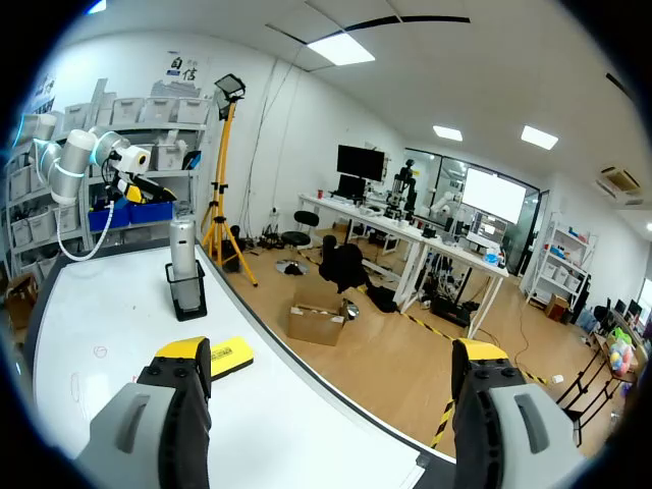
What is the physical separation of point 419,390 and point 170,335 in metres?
1.37

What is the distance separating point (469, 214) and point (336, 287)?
6.436ft

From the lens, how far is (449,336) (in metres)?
1.63

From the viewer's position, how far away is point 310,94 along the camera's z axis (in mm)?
2606

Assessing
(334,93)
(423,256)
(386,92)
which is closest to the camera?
(423,256)

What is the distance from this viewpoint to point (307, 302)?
1.58 m

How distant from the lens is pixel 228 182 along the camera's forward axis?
231.3 cm

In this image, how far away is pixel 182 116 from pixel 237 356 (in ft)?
6.31

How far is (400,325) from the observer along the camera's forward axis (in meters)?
1.73

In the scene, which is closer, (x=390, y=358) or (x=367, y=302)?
(x=390, y=358)

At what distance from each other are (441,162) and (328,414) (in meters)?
5.97

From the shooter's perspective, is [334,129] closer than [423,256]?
No

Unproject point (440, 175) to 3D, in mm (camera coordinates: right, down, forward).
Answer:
(2886, -1944, 4930)

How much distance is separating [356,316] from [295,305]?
20.91 inches

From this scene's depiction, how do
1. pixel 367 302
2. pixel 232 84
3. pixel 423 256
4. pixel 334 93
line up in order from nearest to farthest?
1. pixel 232 84
2. pixel 423 256
3. pixel 367 302
4. pixel 334 93

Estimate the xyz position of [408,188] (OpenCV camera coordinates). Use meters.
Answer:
(1.518, -1.196, 3.962)

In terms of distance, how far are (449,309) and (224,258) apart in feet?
7.89

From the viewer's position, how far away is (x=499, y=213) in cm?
148.0

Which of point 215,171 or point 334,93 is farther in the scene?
point 334,93

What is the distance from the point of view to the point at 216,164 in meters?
2.07

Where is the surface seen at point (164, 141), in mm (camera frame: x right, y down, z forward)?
(-1384, -897, 1207)

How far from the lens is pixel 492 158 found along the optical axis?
3.85 m

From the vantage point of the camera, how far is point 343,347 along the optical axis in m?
1.39
